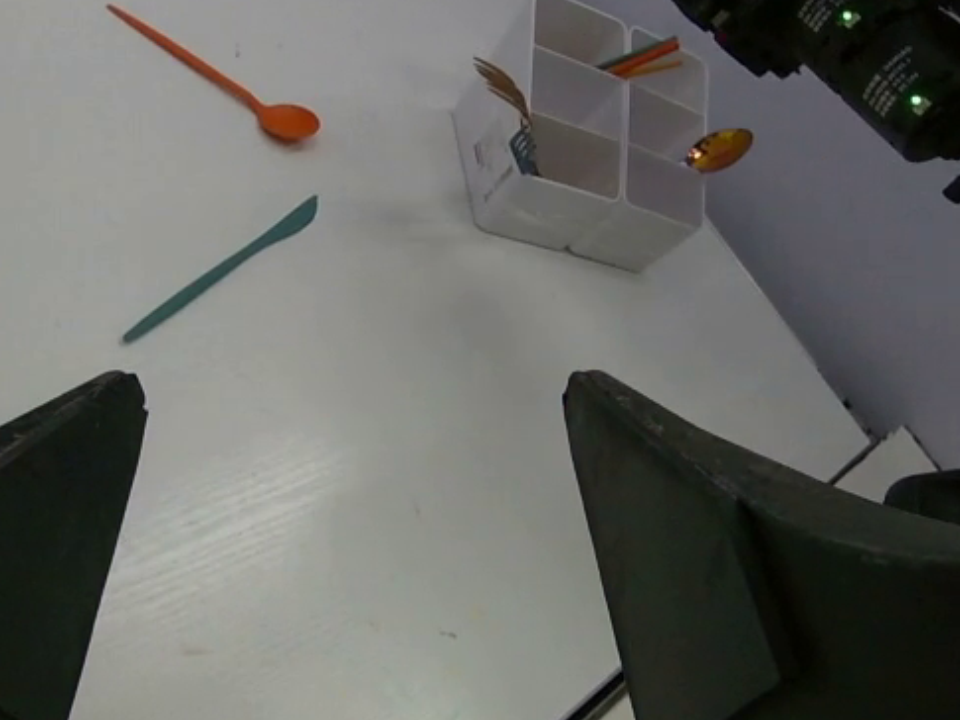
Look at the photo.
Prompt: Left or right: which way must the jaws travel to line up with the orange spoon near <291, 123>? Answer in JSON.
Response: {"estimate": "left"}

